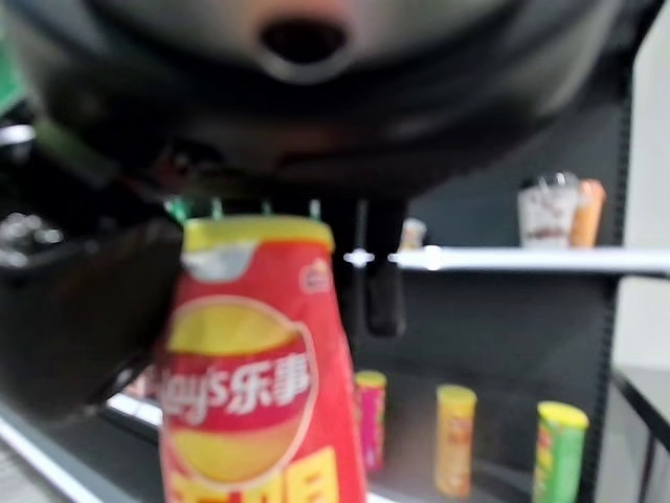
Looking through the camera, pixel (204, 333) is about 3 inches away.
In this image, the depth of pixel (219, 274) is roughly 3 inches.
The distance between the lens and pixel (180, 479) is 3 inches.
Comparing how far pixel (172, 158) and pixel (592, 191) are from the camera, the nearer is pixel (172, 158).
